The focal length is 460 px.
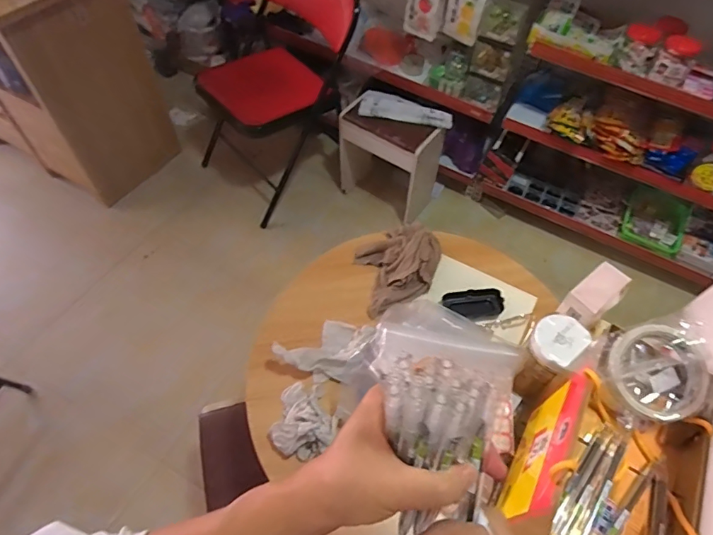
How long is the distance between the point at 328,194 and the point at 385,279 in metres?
1.038

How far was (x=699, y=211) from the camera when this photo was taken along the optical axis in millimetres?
1555

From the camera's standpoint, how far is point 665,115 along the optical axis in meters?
1.431

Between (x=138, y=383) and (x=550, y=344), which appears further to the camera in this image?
(x=138, y=383)

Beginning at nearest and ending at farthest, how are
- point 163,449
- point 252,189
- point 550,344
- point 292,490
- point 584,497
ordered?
point 292,490 → point 584,497 → point 550,344 → point 163,449 → point 252,189

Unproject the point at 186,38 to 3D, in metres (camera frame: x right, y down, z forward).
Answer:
(-0.702, -0.955, 1.995)

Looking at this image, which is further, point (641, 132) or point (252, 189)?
point (252, 189)

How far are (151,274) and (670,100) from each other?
1714 mm

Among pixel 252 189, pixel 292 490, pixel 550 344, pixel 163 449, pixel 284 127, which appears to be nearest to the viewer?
pixel 292 490

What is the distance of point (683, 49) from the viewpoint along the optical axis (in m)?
1.184

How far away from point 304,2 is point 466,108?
63.6cm

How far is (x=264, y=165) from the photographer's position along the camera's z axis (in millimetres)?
1987

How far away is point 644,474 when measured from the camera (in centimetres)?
43.6

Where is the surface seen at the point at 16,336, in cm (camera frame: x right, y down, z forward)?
(-101.0, 20.6, 147.7)

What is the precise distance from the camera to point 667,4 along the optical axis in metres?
1.341

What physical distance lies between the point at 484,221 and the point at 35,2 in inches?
58.92

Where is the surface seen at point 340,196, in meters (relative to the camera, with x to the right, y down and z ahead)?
(-0.058, -0.279, 1.818)

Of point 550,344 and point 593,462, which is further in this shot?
point 550,344

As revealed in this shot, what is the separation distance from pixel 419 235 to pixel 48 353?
1.262 m

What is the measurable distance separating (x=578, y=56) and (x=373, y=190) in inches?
33.23

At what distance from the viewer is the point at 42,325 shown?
151.8cm

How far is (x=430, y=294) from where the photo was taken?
820 millimetres

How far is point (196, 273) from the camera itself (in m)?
1.667
